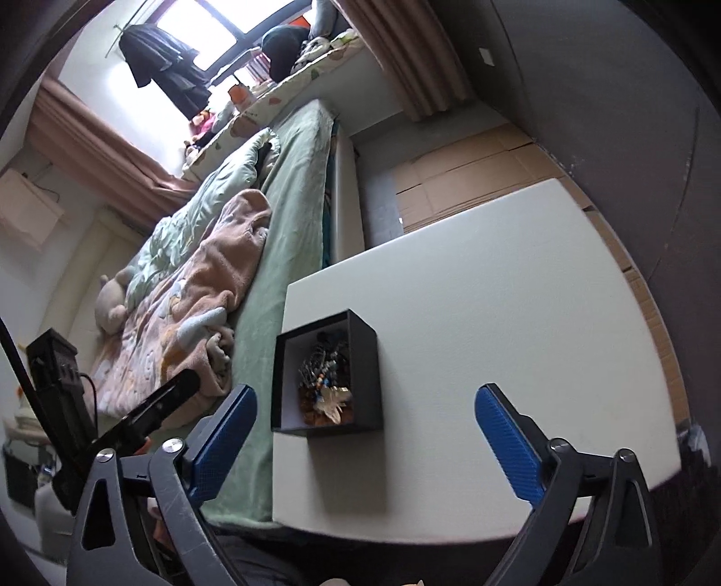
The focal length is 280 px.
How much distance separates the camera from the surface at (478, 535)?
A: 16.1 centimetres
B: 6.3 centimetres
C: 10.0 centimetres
A
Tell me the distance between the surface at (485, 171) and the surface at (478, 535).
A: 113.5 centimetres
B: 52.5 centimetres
A
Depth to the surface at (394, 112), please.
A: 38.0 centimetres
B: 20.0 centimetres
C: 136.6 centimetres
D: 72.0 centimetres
C
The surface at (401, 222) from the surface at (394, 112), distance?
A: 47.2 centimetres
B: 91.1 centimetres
B
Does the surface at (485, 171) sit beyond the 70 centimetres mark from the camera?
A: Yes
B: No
A
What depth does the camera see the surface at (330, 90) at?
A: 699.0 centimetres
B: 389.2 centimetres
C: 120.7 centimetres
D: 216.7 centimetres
C
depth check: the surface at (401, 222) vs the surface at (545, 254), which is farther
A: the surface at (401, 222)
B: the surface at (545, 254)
A
